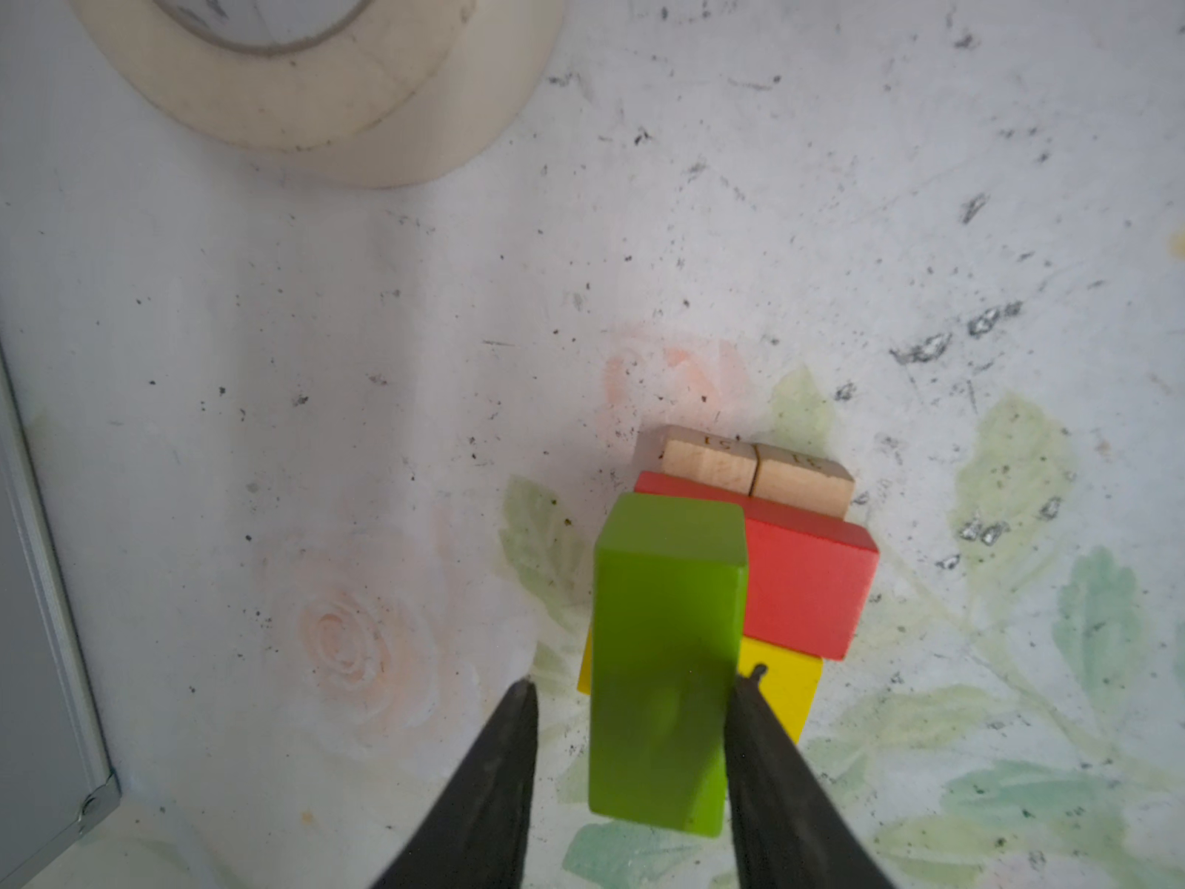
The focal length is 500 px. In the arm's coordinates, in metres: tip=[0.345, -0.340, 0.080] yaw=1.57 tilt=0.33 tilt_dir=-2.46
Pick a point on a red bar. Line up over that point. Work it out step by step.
Red bar: at (801, 576)
Going straight down, the gripper lands at: (635, 693)
Gap right in the picture ≈ 0.035 m
Gap up in the picture ≈ 0.011 m
Picture right, in the arm's axes = (cos(yaw), sin(yaw)) = (cos(1.57), sin(1.57)) = (0.001, 1.000)
Picture up, in the arm's axes = (-sin(yaw), cos(yaw)) = (-1.000, 0.001)
Move = gap right × picture right + gap up × picture up = 0.035 × (0.001, 1.000) + 0.011 × (-1.000, 0.001) = (-0.011, 0.035) m
Goal = tip + move = (0.345, -0.340) + (-0.011, 0.035) = (0.334, -0.305) m
Distance to move = √((-0.011)² + 0.035²) = 0.037 m
Already lined up (within 0.02 m)? 0.037 ≥ 0.02, so no
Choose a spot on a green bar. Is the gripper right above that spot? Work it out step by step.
Green bar: at (663, 654)
Going straight down, the gripper lands at: (635, 693)
Gap right in the picture ≈ 0.005 m
Gap up in the picture ≈ 0.009 m
Picture right, in the arm's axes = (cos(yaw), sin(yaw)) = (cos(1.57), sin(1.57)) = (0.001, 1.000)
Picture up, in the arm's axes = (-sin(yaw), cos(yaw)) = (-1.000, 0.001)
Move = gap right × picture right + gap up × picture up = 0.005 × (0.001, 1.000) + 0.009 × (-1.000, 0.001) = (-0.009, 0.005) m
Goal = tip + move = (0.345, -0.340) + (-0.009, 0.005) = (0.336, -0.335) m
Distance to move = √((-0.009)² + 0.005²) = 0.010 m
Lined up (within 0.02 m)? 0.010 < 0.02, so yes
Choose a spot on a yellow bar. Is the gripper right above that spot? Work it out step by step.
Yellow bar: at (786, 686)
Going straight down, the gripper lands at: (635, 693)
Gap right in the picture ≈ 0.033 m
Gap up in the picture ≈ -0.018 m
Picture right, in the arm's axes = (cos(yaw), sin(yaw)) = (cos(1.57), sin(1.57)) = (0.001, 1.000)
Picture up, in the arm's axes = (-sin(yaw), cos(yaw)) = (-1.000, 0.001)
Move = gap right × picture right + gap up × picture up = 0.033 × (0.001, 1.000) + (-0.018) × (-1.000, 0.001) = (0.018, 0.033) m
Goal = tip + move = (0.345, -0.340) + (0.018, 0.033) = (0.363, -0.307) m
Distance to move = √(0.018² + 0.033²) = 0.038 m
Lined up (within 0.02 m)? 0.038 ≥ 0.02, so no
